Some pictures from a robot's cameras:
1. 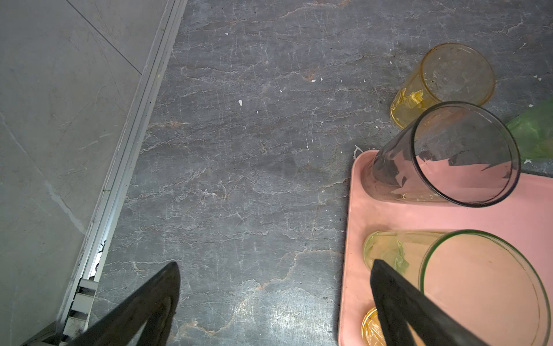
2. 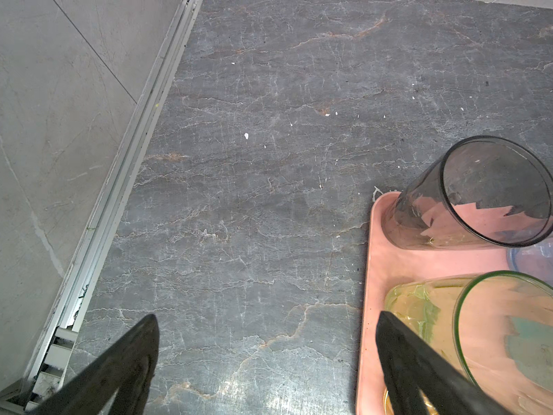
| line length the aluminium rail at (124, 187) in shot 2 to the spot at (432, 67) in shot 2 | 0.519 meters |
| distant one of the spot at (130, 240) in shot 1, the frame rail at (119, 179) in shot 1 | the frame rail at (119, 179) in shot 1 |
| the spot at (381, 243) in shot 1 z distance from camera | 0.227 meters |
